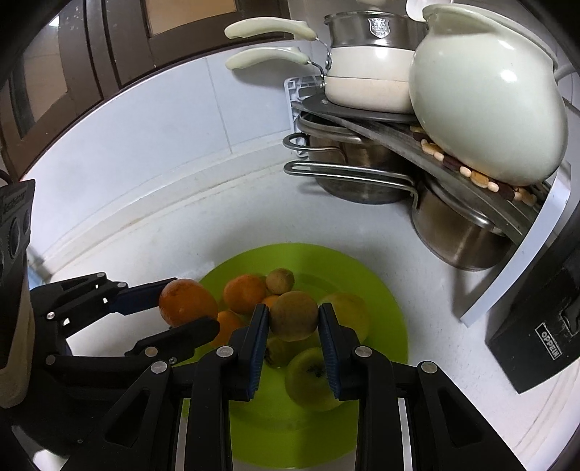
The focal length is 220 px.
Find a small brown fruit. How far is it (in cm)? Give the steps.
Pixel: (280, 281)
Edges: (266, 286), (293, 275)
Size in pixels = sqrt((293 - 266)**2 + (286 - 275)**2) = 29 px
Real size ~ 2.8 cm
Distance = focal length * real size / size in pixels = 220 * 2.8 / 29 = 21.2 cm
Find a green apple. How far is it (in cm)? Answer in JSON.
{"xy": [312, 377], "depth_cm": 12.7}
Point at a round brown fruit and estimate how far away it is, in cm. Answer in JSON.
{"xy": [294, 317], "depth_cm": 10.7}
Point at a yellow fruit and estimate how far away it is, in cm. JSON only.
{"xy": [348, 312], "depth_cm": 15.3}
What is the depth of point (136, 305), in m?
0.122
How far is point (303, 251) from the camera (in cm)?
23.9
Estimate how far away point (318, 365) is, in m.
0.132
